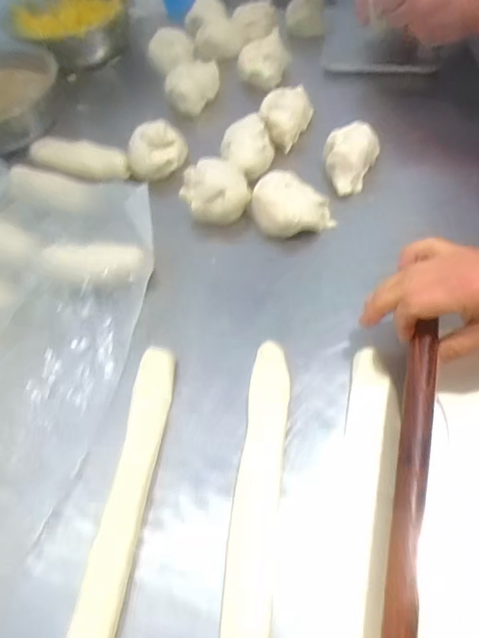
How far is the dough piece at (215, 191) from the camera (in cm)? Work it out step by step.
Edge pixels: (179, 191), (250, 191)
Actual size ≈ 8.2 cm
Size in the image = 250 - 179 = 71 px
Focal length ≈ 500 px
Distance = focal length · actual size / size in the image = 500 · 8.2 / 71 = 57.7 cm
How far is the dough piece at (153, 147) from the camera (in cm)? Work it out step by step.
Edge pixels: (158, 119), (158, 180)
Actual size ≈ 7.6 cm
Size in the image = 180 - 119 = 61 px
Distance = focal length · actual size / size in the image = 500 · 7.6 / 61 = 62.3 cm
